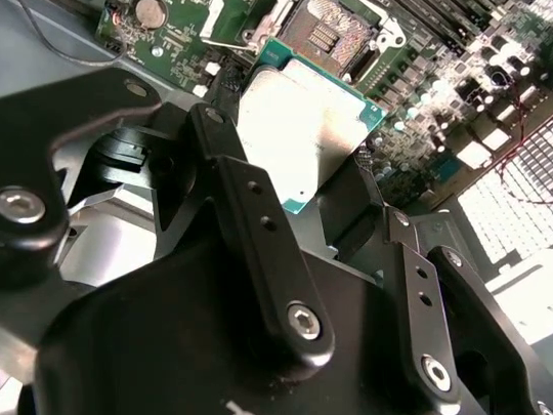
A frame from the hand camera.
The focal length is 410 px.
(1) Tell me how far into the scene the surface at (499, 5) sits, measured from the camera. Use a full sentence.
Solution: The distance between the lens and the surface at (499, 5) is 28.3 cm.
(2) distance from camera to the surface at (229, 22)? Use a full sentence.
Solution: From where the picture was taken, the surface at (229, 22) is about 29.1 cm away.
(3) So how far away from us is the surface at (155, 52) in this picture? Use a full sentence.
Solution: The surface at (155, 52) lies at roughly 30.2 cm from the camera.
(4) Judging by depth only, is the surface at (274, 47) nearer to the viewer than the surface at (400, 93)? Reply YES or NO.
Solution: YES
